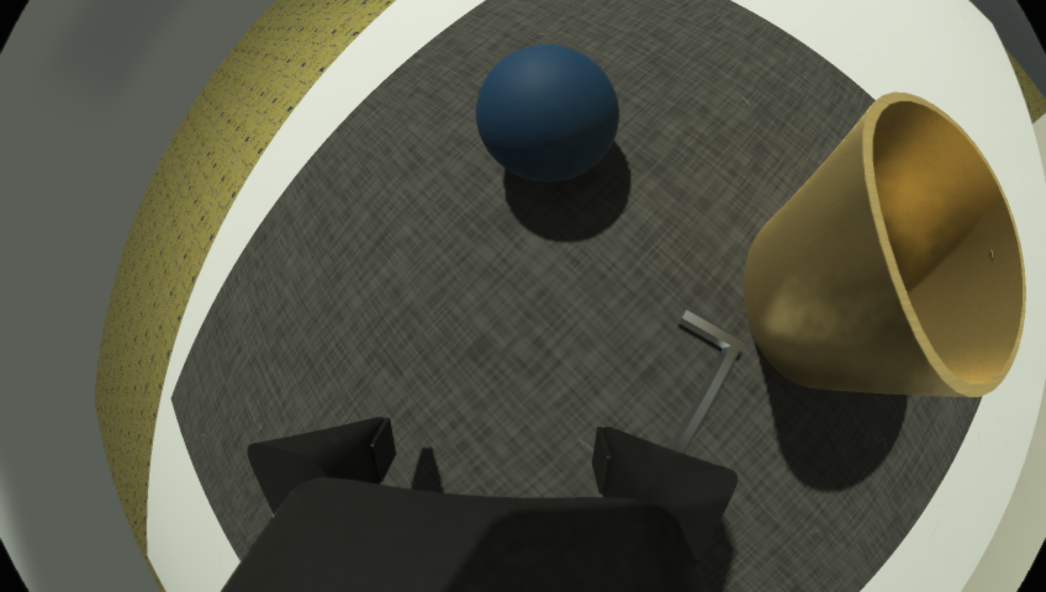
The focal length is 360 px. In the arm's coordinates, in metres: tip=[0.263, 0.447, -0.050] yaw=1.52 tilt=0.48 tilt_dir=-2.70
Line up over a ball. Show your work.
Ball: at (547, 112)
Going straight down, the gripper lands at: (505, 435)
Gap right in the image ≈ 0.026 m
Gap up in the image ≈ 0.108 m
Image right, in the arm's axes = (cos(yaw), sin(yaw)) = (cos(1.52), sin(1.52)) = (0.051, 0.999)
Image up, in the arm's axes = (-sin(yaw), cos(yaw)) = (-0.999, 0.051)
Move = gap right × image right + gap up × image up = 0.026 × (0.051, 0.999) + 0.108 × (-0.999, 0.051) = (-0.107, 0.031) m
Target = tip + move = (0.263, 0.447) + (-0.107, 0.031) = (0.156, 0.478) m
Length of the move = √((-0.107)² + 0.031²) = 0.111 m
Lined up before moving (within 0.02 m)? 0.111 ≥ 0.02, so no
